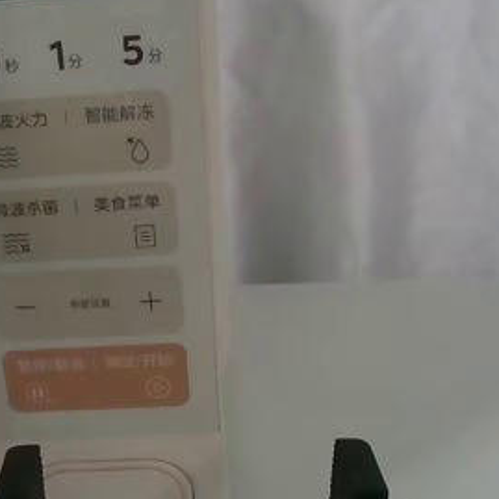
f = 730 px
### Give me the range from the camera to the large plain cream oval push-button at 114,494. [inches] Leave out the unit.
9.8

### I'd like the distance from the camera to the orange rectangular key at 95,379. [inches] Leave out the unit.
9.2

